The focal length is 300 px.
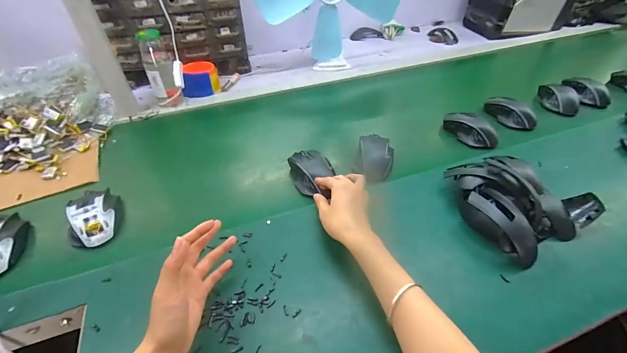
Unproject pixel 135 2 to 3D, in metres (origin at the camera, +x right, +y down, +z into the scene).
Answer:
(-0.390, -0.382, 0.669)

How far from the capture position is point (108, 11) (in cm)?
67.5

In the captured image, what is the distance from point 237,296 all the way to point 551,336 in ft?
1.249

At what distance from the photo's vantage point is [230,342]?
360mm

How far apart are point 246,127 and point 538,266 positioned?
2.257ft

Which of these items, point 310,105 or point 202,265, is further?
point 310,105

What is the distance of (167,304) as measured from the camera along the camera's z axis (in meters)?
0.292

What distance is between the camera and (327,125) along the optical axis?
35.42 inches

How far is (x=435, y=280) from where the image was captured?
0.447 metres

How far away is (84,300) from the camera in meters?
0.404

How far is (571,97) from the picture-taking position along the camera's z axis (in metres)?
0.715

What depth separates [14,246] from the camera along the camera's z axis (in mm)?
455

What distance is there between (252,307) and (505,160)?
0.480 metres

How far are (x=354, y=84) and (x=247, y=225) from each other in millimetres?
545

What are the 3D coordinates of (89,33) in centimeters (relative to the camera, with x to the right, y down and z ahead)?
(-42.8, -27.3, 58.0)

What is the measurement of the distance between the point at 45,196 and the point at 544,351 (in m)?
0.781

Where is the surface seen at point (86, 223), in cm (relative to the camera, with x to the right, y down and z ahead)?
(-34.9, 7.2, 46.9)

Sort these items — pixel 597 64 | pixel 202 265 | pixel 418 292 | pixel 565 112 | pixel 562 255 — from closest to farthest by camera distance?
pixel 418 292
pixel 202 265
pixel 562 255
pixel 565 112
pixel 597 64

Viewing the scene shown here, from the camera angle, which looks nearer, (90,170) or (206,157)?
(90,170)

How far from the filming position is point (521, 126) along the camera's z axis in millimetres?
660

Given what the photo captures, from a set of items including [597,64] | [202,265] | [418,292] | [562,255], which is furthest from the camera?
[597,64]

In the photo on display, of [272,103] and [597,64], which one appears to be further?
[597,64]

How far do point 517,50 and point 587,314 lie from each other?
974 millimetres
